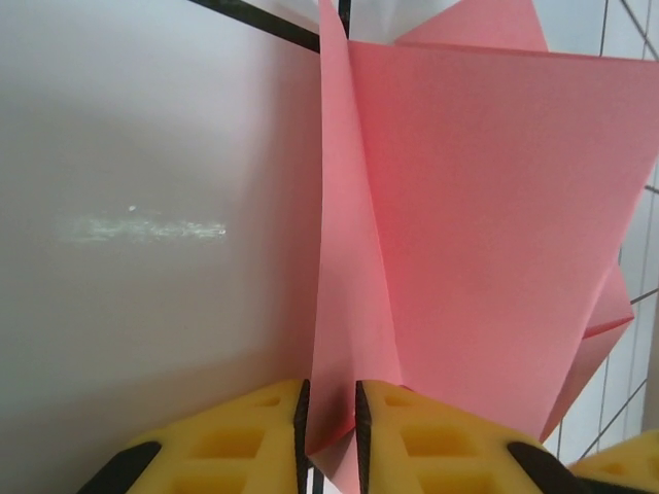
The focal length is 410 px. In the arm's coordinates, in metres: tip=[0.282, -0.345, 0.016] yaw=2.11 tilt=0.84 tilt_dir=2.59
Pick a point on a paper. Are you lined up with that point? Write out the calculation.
Paper: at (484, 226)
Going straight down, the gripper lands at: (333, 397)
Error right in the picture ≈ 0.033 m
Error up in the picture ≈ 0.040 m
Picture right, in the arm's axes = (cos(yaw), sin(yaw)) = (cos(2.11), sin(2.11)) = (-0.513, 0.858)
Picture up, in the arm's axes = (-sin(yaw), cos(yaw)) = (-0.858, -0.513)
Move = error right * picture right + error up * picture up = 0.033 * (-0.513, 0.858) + 0.040 * (-0.858, -0.513) = (-0.051, 0.008) m
Target = tip + move = (0.282, -0.345) + (-0.051, 0.008) = (0.231, -0.337) m
Length of the move = sqrt((-0.051)^2 + 0.008^2) = 0.052 m
Lined up (within 0.02 m)? 0.052 >= 0.02, so no
